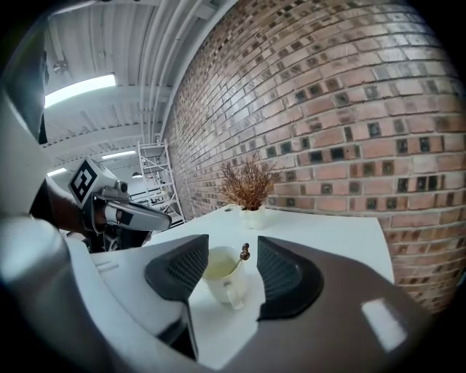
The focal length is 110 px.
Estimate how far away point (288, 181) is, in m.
0.451
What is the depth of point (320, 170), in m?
0.342
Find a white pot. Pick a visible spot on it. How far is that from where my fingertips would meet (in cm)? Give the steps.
Where the fingertips would meet: at (226, 235), depth ≈ 10.7 cm
White pot: at (253, 219), depth ≈ 39.3 cm
Ahead = object depth - fingertip depth = 39.3 - 10.7 = 28.6 cm
Right of the fingertips ≈ 7.9 cm
Down from the fingertips ≈ 8.1 cm
Distance = √(ahead² + right² + down²) = √(28.6² + 7.9² + 8.1²) = 30.8 cm
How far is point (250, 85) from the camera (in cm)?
45.3
